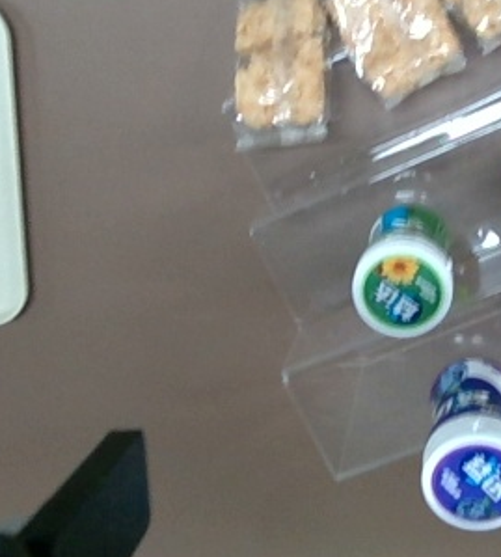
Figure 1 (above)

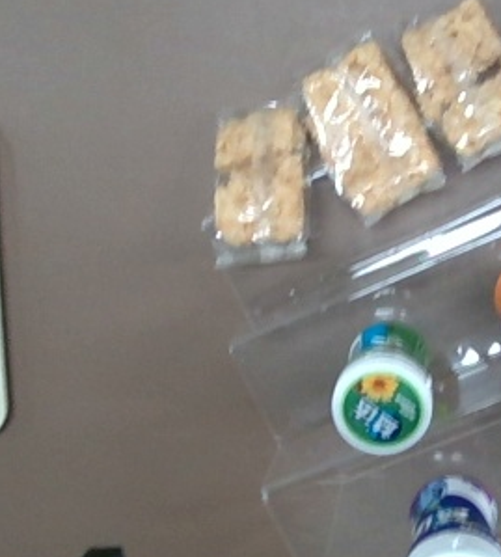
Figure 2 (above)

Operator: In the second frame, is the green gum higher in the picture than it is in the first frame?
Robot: no
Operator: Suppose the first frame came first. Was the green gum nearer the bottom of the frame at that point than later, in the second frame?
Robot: no
